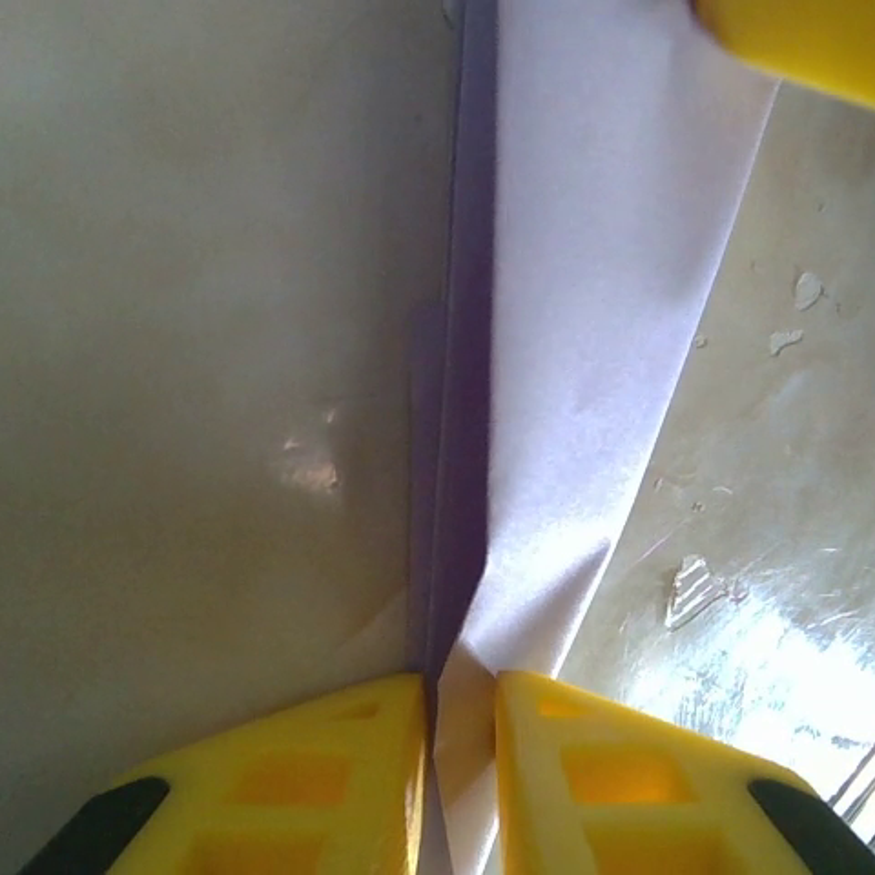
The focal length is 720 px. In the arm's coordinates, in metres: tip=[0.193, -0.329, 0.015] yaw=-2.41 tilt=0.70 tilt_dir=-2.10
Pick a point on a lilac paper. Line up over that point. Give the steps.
Lilac paper: at (627, 123)
Spot straight below the gripper: (457, 705)
Gap right in the image: about 0.025 m
Gap up in the image: about 0.073 m
Image right, in the arm's axes = (cos(yaw), sin(yaw)) = (cos(-2.41), sin(-2.41)) = (-0.744, -0.668)
Image up, in the arm's axes = (-sin(yaw), cos(yaw)) = (0.668, -0.744)
Move = gap right * image right + gap up * image up = 0.025 * (-0.744, -0.668) + 0.073 * (0.668, -0.744) = (0.030, -0.071) m
Target = tip + move = (0.193, -0.329) + (0.030, -0.071) = (0.223, -0.400) m
Length of the move = sqrt(0.030^2 + (-0.071)^2) = 0.077 m
Lined up to begin with (within 0.02 m)? 0.077 >= 0.02, so no
